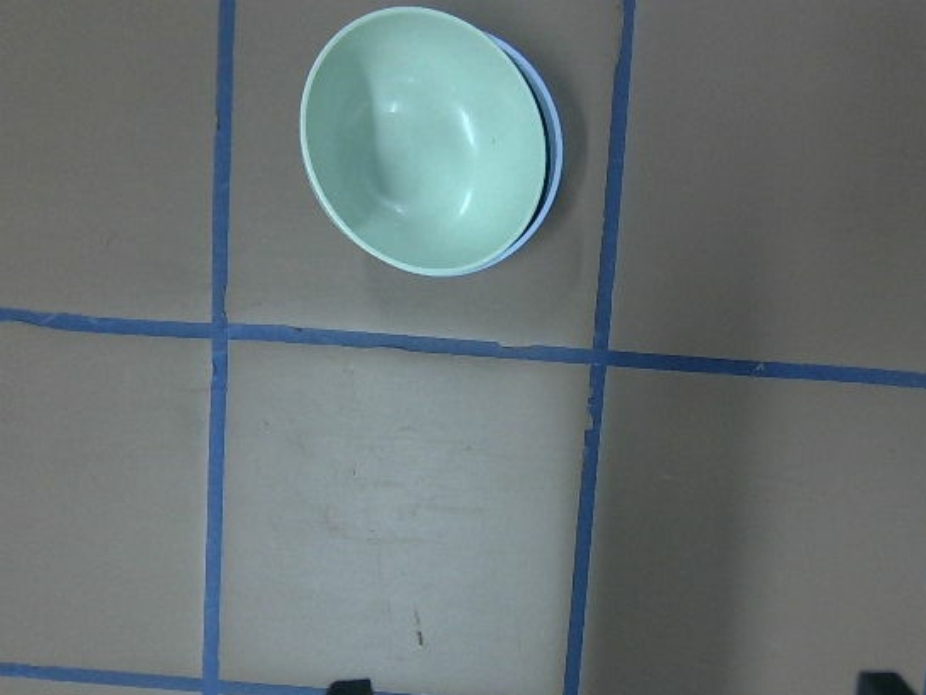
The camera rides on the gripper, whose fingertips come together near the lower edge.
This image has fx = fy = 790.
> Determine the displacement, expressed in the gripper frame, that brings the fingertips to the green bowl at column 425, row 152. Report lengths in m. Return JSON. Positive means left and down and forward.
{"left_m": 0.089, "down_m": -0.177, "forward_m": 0.336}
